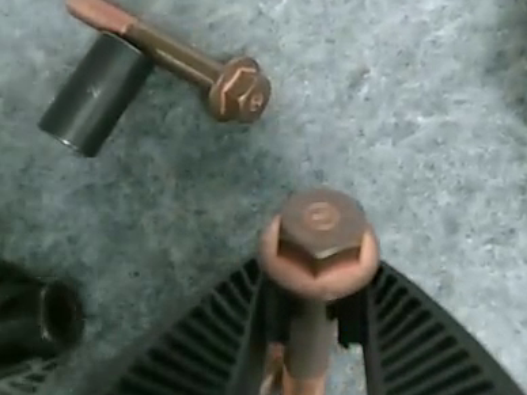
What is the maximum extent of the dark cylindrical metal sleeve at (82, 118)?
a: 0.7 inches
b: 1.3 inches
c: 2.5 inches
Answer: b
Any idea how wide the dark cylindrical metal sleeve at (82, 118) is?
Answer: 0.7 inches
